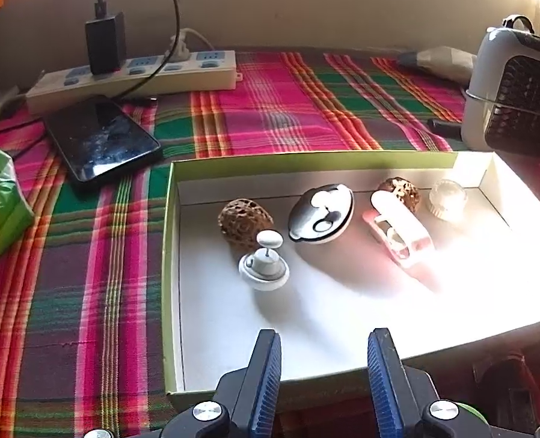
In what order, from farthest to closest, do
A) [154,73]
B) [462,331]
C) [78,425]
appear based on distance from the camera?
[154,73] → [462,331] → [78,425]

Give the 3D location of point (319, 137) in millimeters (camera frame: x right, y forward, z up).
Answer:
(42, 318, 72)

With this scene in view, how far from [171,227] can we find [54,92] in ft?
0.955

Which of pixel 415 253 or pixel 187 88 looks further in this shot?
pixel 187 88

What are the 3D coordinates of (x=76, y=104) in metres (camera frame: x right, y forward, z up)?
(-0.211, 0.346, 0.123)

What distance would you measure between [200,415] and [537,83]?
0.356 meters

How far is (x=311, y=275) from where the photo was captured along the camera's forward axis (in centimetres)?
20.2

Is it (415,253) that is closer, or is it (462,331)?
(462,331)

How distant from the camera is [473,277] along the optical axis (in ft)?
0.666

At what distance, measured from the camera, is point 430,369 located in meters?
0.143

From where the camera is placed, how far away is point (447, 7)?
508 millimetres

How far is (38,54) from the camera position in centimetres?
43.8

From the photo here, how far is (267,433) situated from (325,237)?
0.135 metres

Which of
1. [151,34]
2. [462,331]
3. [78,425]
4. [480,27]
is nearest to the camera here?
[78,425]

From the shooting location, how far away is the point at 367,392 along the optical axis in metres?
0.147

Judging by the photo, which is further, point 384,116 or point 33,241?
point 384,116

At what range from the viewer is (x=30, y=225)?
0.227 m

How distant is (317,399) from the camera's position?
13.9cm

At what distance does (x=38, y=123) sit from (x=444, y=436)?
0.437 meters

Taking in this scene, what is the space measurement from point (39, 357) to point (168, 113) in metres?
0.255

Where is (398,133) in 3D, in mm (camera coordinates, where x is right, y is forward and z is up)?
(122, 336, 85)

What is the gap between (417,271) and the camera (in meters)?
0.205

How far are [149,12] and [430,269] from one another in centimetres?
49.9
